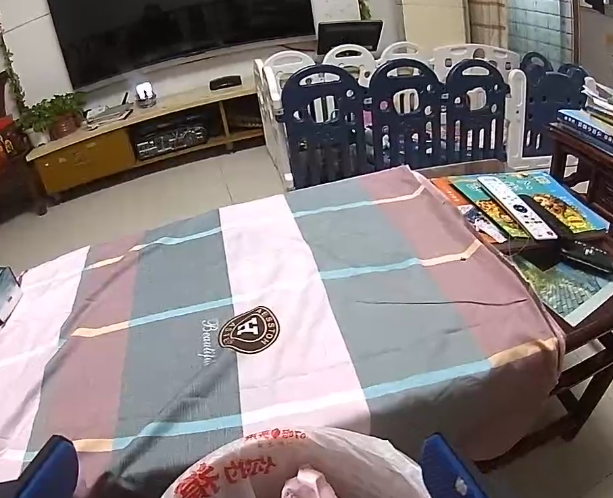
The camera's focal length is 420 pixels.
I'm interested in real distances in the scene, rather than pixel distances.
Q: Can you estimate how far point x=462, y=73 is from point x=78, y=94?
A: 7.4 ft.
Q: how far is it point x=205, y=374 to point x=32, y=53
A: 9.3 ft.
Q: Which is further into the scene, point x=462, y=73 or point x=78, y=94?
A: Point x=78, y=94.
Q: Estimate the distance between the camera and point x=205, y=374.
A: 1.5 ft.
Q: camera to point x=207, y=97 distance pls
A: 7.8 ft.
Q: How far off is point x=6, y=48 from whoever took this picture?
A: 6.7 ft.
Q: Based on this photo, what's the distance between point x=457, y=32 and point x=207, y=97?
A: 5.6 ft.
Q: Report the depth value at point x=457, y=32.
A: 8.0 ft.
